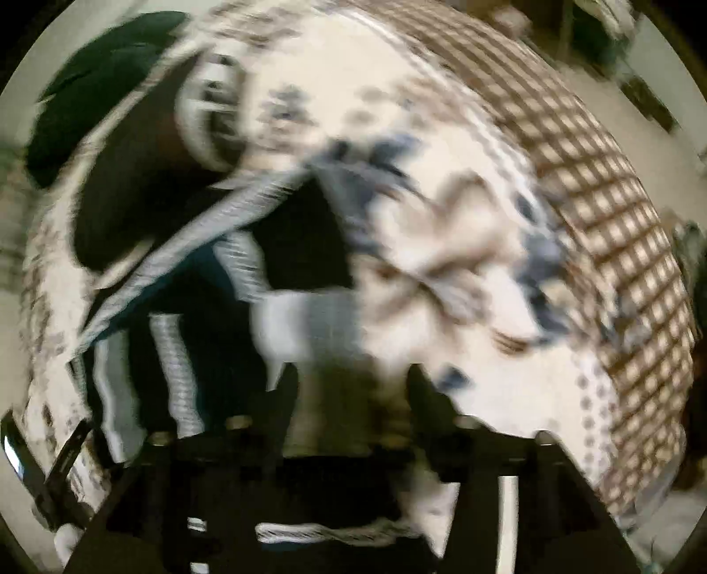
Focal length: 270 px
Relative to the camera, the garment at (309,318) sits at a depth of 20.7 centimetres.
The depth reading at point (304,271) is 21.3 centimetres.
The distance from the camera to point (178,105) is 18.0 centimetres.
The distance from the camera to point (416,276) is 20.1 centimetres.
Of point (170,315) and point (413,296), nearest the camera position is point (413,296).
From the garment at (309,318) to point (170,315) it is 15.5 centimetres.
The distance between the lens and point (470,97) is 20.6 centimetres.
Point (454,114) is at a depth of 20.7 centimetres.
